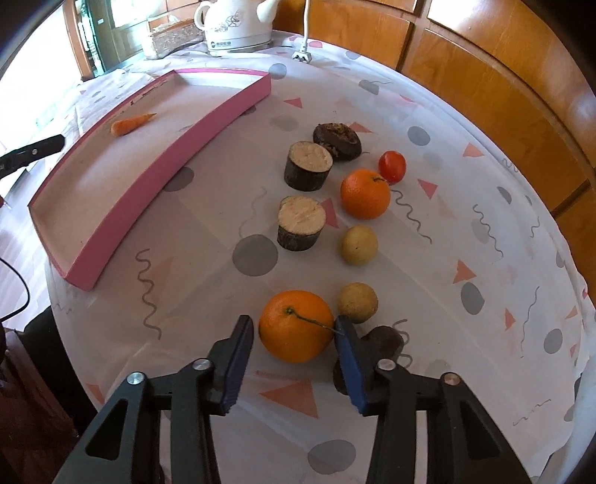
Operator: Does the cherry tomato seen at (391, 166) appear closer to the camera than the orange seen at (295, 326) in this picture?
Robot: no
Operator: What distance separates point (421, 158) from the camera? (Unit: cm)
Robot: 21.7
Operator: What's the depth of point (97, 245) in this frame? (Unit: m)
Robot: 0.118
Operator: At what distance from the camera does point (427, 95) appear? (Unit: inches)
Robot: 10.2
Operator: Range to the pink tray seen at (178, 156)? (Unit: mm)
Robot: 162
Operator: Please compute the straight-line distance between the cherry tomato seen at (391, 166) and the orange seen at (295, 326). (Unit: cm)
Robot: 16.3
